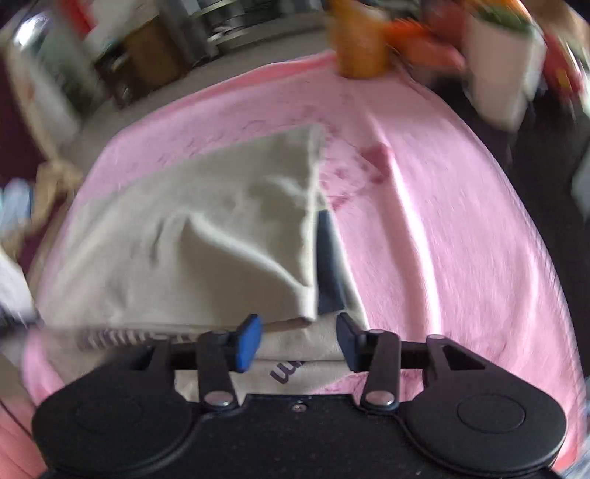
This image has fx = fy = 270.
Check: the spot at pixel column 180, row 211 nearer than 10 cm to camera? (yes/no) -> no
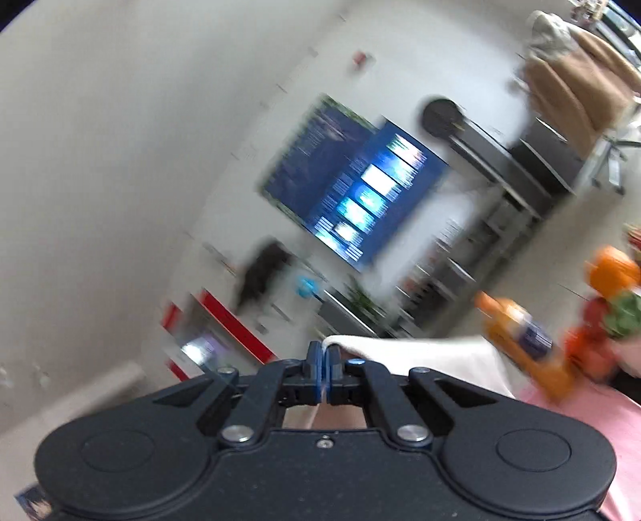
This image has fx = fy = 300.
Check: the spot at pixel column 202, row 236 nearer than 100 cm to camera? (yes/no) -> no
